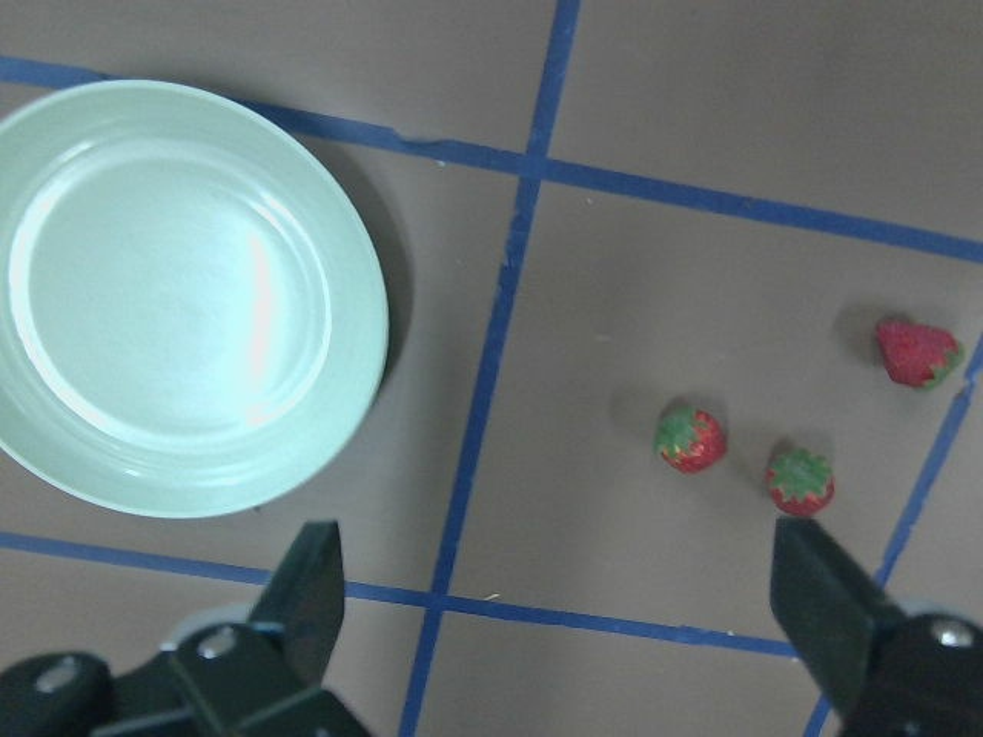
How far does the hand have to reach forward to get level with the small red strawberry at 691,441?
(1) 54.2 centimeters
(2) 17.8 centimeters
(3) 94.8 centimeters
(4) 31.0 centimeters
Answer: 2
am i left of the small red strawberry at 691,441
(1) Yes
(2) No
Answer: 1
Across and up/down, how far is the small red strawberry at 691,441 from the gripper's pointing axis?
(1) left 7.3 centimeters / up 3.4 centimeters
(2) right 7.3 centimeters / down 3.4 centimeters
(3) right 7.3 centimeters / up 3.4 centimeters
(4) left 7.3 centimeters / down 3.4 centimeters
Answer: 2
